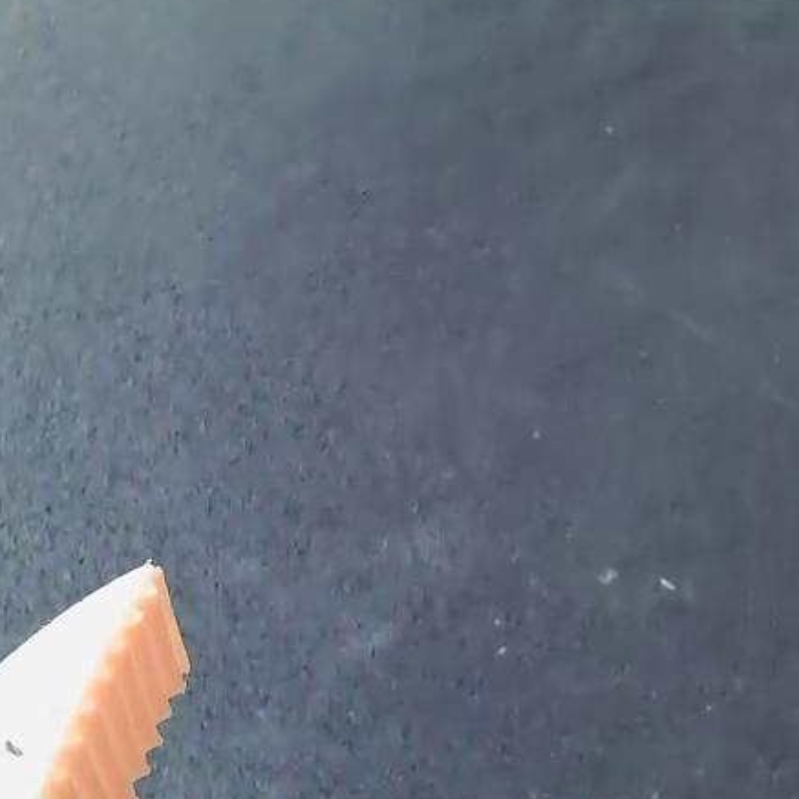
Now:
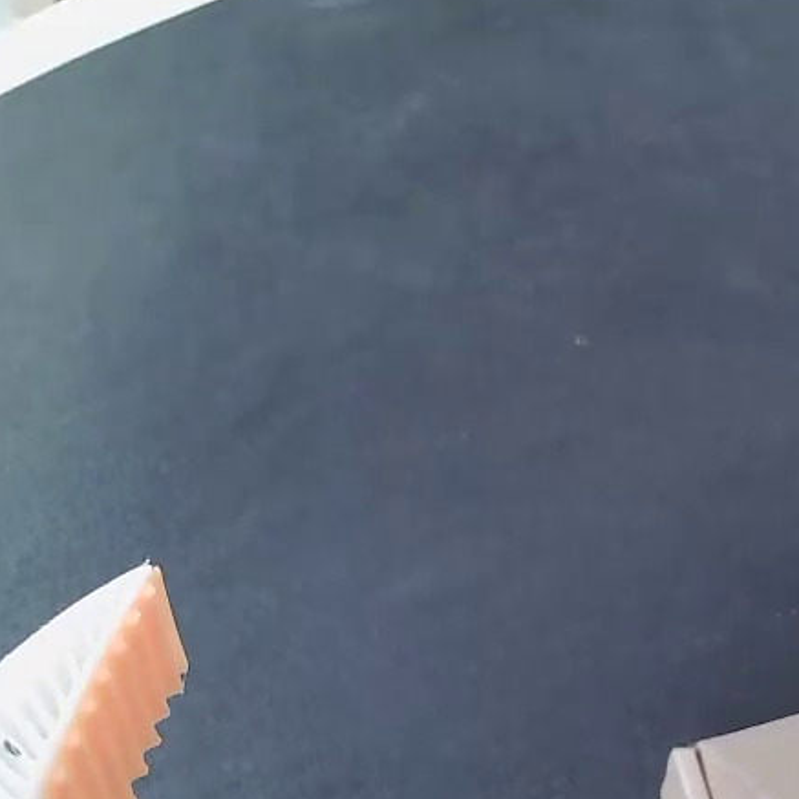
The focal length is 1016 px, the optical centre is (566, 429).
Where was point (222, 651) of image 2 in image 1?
[574, 341]
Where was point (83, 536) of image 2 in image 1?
[381, 174]
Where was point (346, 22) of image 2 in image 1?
out of view
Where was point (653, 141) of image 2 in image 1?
out of view
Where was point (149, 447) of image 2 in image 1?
[488, 85]
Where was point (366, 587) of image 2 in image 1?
[777, 295]
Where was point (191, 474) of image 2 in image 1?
[546, 123]
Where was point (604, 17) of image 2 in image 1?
out of view
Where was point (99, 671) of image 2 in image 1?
on the gripper
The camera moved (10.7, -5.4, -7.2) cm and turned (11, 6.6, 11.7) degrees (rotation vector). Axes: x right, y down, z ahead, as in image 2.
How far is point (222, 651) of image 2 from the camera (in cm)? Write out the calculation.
Match in image 1: (574, 341)
Lens distortion: too large to triangulate
Depth ≈ 37.9 cm
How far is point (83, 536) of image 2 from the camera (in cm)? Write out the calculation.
Match in image 1: (381, 174)
Lens distortion: too large to triangulate
Depth ≈ 41.0 cm
